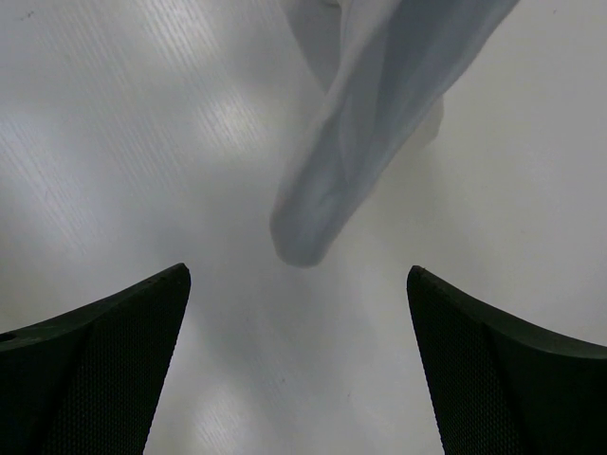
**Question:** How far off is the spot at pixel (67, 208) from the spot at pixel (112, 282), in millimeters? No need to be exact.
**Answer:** 72 mm

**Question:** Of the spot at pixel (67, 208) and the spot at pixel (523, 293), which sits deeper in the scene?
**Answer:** the spot at pixel (523, 293)

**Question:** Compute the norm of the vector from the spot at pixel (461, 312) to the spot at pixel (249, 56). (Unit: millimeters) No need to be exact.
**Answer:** 286 mm

